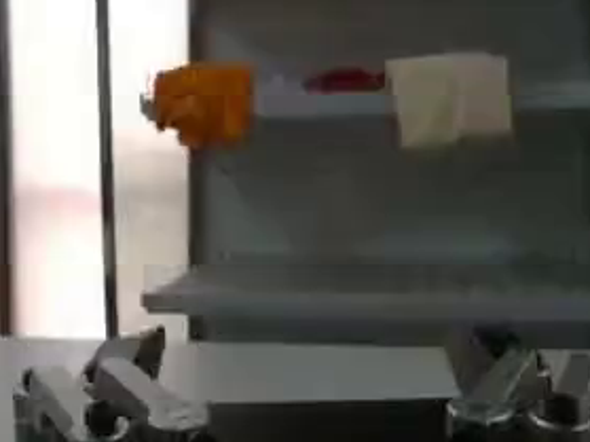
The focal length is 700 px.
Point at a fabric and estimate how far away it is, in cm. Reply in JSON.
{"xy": [449, 89], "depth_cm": 120.1}
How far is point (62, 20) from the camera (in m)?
1.99
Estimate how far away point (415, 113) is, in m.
1.21
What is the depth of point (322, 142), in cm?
161.8
